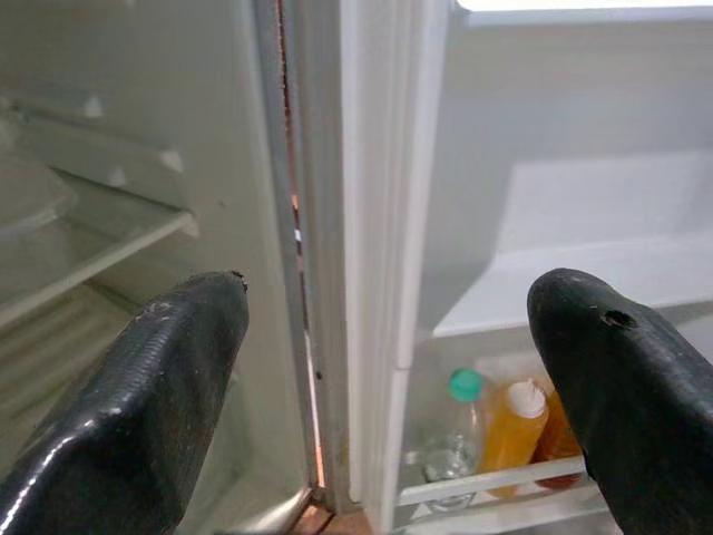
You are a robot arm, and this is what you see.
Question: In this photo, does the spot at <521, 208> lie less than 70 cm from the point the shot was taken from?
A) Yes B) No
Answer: A)

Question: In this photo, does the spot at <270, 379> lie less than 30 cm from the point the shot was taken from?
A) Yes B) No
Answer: B)

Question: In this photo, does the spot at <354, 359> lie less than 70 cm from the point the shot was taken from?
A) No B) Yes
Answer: B)

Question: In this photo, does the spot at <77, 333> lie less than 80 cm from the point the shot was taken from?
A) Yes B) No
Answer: A)

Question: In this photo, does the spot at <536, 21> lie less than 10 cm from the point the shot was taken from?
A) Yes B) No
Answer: B)

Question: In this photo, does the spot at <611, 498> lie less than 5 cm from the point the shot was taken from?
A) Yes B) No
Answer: B)

